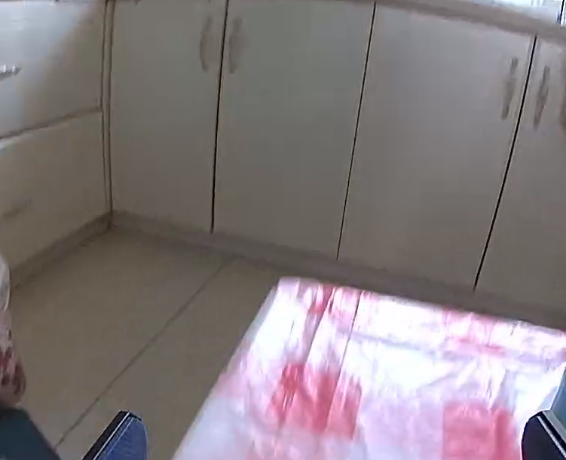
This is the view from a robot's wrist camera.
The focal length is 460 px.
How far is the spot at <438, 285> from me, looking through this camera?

115.8 cm

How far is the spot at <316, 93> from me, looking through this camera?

108.6 cm

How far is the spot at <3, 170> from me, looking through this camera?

96.7 cm

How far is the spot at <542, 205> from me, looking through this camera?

98.2 cm

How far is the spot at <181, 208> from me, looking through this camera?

133.5 cm

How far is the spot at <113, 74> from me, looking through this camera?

124.3 cm

